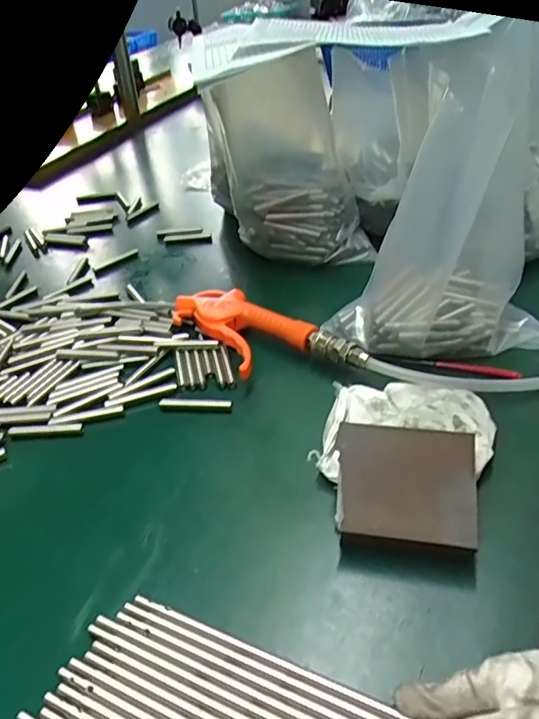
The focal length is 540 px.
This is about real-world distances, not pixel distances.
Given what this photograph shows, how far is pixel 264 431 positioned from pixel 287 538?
92 mm

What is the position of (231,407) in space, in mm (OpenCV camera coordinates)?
(-29, 38, 422)

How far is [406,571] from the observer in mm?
312

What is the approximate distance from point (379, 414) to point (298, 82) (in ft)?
1.011

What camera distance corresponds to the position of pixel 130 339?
0.484 m

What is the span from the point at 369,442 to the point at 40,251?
1.735 ft

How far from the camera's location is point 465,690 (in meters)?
0.239

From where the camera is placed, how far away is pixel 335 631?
0.932 feet

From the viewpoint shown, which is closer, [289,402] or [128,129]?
[289,402]

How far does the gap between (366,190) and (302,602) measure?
0.423 m

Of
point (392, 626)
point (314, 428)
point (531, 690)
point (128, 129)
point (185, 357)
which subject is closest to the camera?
point (531, 690)

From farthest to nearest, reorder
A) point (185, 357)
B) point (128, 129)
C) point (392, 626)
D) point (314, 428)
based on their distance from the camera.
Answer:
1. point (128, 129)
2. point (185, 357)
3. point (314, 428)
4. point (392, 626)

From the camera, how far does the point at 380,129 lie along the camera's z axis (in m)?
0.613

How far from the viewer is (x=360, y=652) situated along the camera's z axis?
0.275 m

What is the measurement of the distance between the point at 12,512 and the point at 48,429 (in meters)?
0.071

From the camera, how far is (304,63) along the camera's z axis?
464 mm

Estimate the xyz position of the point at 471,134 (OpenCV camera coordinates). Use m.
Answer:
(0.117, -0.130, 0.311)

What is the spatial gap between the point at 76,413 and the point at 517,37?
472 millimetres

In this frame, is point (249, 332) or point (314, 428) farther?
point (249, 332)

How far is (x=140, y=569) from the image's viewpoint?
0.323 m

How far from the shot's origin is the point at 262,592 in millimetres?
303

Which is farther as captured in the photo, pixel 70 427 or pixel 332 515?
pixel 70 427

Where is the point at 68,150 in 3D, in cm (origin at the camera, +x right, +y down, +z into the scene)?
(-41.4, -43.1, 111.1)
